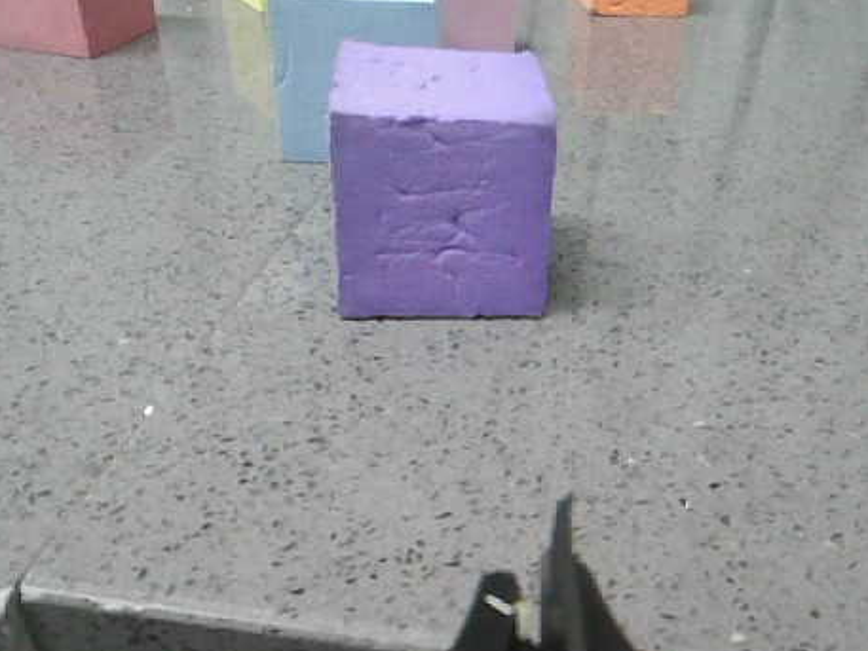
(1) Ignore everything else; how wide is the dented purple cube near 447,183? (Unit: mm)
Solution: 58 mm
